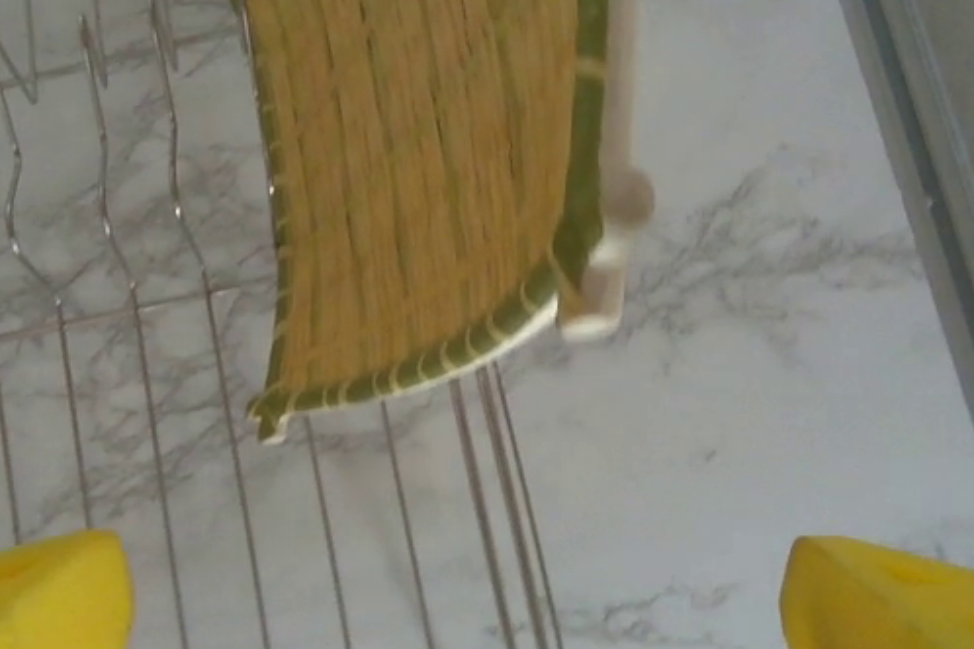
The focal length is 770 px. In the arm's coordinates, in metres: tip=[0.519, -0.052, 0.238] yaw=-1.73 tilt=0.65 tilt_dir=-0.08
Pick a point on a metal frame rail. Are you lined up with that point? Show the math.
Metal frame rail: pixel (941, 192)
Spot straight below the gripper: (491, 484)
Offset right in the picture ≈ 0.206 m
Offset up in the picture ≈ 0.129 m
Picture right, in the arm's axes = (cos(yaw), sin(yaw)) = (cos(-1.73), sin(-1.73)) = (-0.159, -0.987)
Picture up, in the arm's axes = (-sin(yaw), cos(yaw)) = (0.987, -0.159)
Move = offset right × picture right + offset up × picture up = 0.206 × (-0.159, -0.987) + 0.129 × (0.987, -0.159) = (0.095, -0.224) m
Target = tip + move = (0.519, -0.052) + (0.095, -0.224) = (0.614, -0.276) m
Distance to move = √(0.095² + (-0.224)²) = 0.243 m
Lined up (within 0.02 m)? 0.243 ≥ 0.02, so no
